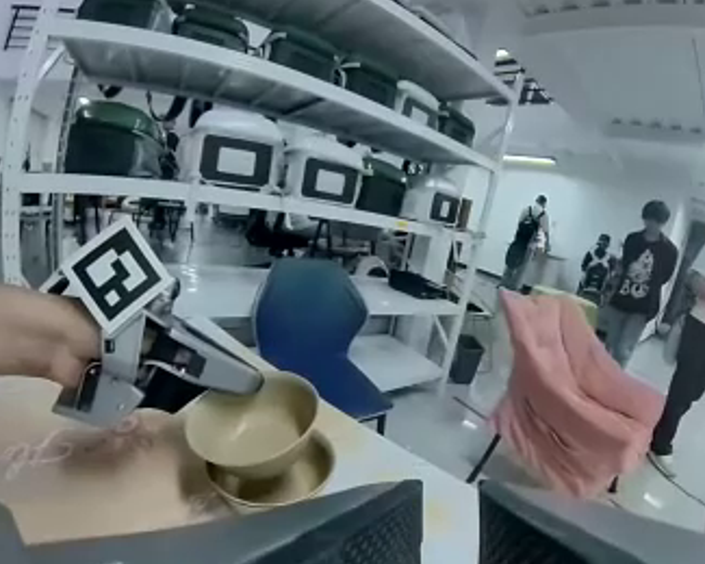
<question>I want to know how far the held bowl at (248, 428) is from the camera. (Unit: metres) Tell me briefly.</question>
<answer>The distance from the camera to the held bowl at (248, 428) is 0.306 metres.</answer>
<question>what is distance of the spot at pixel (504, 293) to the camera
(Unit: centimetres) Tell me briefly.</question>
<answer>Relative to the camera, the spot at pixel (504, 293) sits at a depth of 112.9 centimetres.</answer>
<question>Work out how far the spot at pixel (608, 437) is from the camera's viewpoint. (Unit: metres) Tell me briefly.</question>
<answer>Measured from the camera, the spot at pixel (608, 437) is 0.720 metres away.</answer>
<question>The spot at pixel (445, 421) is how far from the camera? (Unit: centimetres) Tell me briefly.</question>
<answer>The camera sees the spot at pixel (445, 421) at a depth of 169.5 centimetres.</answer>
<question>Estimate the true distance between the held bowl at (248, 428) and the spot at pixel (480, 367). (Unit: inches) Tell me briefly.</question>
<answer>The distance from the held bowl at (248, 428) to the spot at pixel (480, 367) is 97.3 inches.</answer>
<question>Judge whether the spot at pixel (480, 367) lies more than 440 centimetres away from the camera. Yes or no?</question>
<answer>no</answer>
